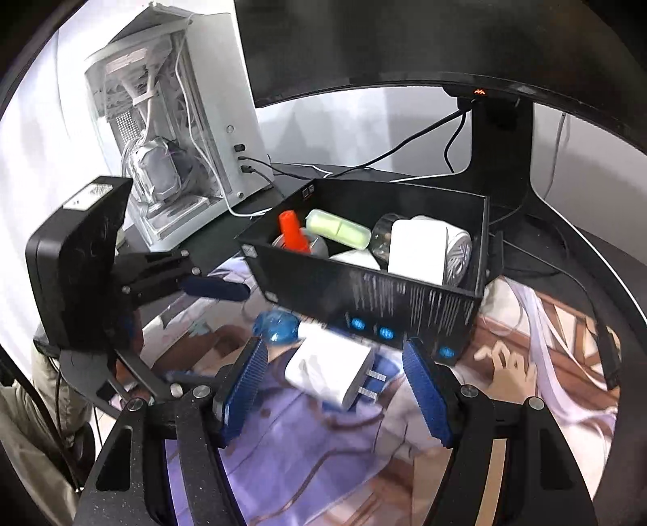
<question>Estimate depth: the spot at pixel (423, 136). Use cm. A rough figure will do.</question>
<answer>47cm</answer>
<question>Distance of the spot at pixel (167, 280) from the lens in cm? A rough figure will do.</question>
<answer>16cm</answer>
<question>The spot at pixel (381, 376) from the spot at pixel (272, 271), distance in cm? A rough figure will do.</question>
<answer>11cm</answer>
<question>The spot at pixel (409, 270) or the spot at pixel (260, 209): which one is nearer the camera?</question>
<answer>the spot at pixel (409, 270)</answer>
<question>From the camera's point of view, how much farther is the spot at pixel (180, 153) than the spot at pixel (272, 271) in cm? A rough figure will do.</question>
<answer>23cm</answer>
<question>Distance of the spot at pixel (167, 280) relative to the spot at pixel (260, 209) in cm? A rough figure will do.</question>
<answer>27cm</answer>
<question>Tell me the distance from the viewpoint to the spot at pixel (381, 376). Use cm. A rough figure will do.</question>
<answer>16cm</answer>
<question>How far from the spot at pixel (180, 153) is the spot at pixel (409, 270) in cm? A rough figure will do.</question>
<answer>54cm</answer>
